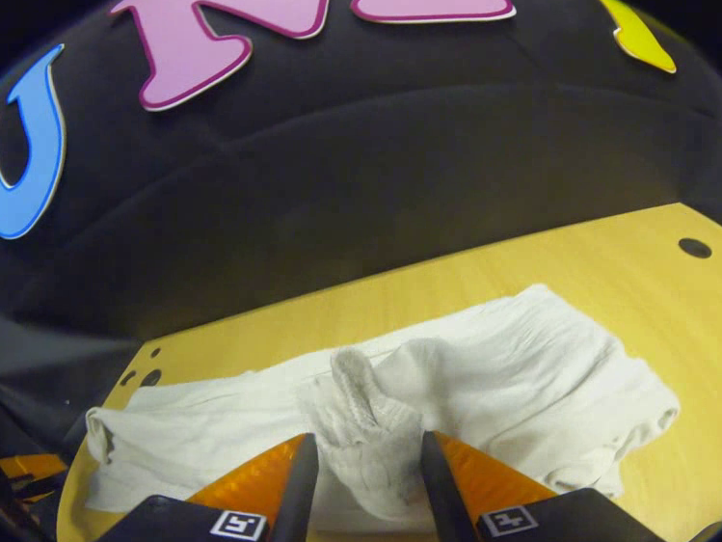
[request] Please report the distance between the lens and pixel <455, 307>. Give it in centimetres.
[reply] 29.4 centimetres.
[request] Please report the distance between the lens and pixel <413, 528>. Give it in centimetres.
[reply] 10.8 centimetres.
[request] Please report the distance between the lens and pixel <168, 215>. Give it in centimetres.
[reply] 31.9 centimetres.
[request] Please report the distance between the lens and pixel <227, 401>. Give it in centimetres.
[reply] 25.8 centimetres.
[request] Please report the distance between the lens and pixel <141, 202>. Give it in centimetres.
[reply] 29.9 centimetres.
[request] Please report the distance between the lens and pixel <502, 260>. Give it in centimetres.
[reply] 33.7 centimetres.
